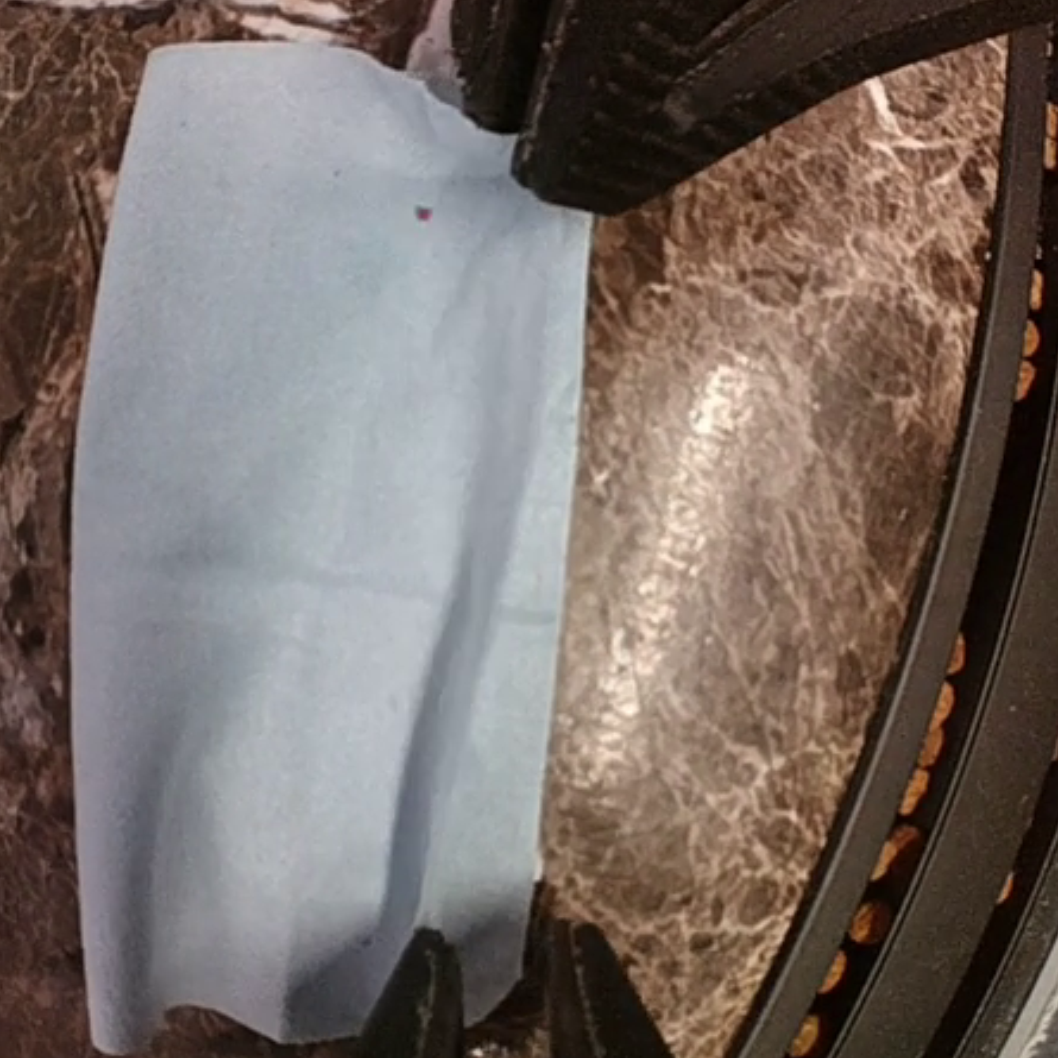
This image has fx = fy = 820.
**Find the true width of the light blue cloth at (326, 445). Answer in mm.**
63 mm

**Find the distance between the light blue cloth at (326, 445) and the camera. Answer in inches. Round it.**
4 in

